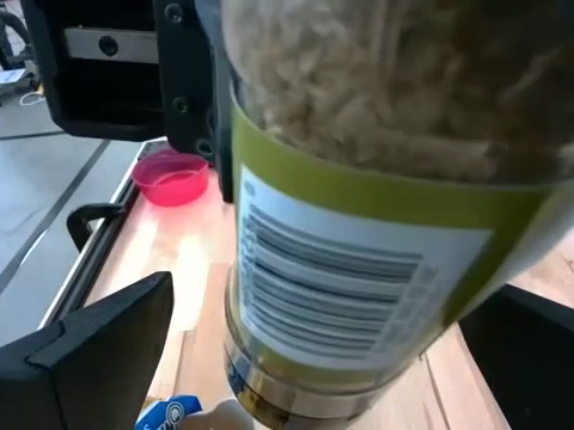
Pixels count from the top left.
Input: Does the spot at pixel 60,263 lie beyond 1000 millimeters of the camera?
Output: Yes.
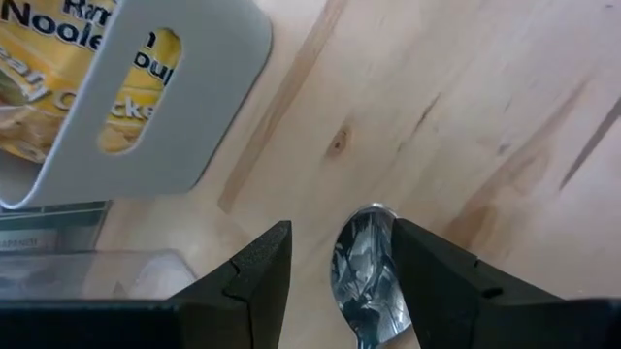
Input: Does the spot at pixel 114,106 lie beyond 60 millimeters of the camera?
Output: Yes.
